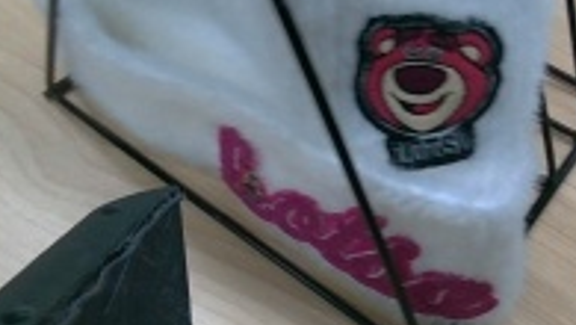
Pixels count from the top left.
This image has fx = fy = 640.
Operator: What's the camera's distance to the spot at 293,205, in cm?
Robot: The camera is 20.6 cm from the spot at 293,205.
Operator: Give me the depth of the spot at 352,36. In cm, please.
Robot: The camera is 15.6 cm from the spot at 352,36.
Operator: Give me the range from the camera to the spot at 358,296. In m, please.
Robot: Estimated at 0.222 m.
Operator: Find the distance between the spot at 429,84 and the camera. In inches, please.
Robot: About 6.3 in.
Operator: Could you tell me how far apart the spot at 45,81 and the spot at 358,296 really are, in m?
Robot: It's about 0.152 m.
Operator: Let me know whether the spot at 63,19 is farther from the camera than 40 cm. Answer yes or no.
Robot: no
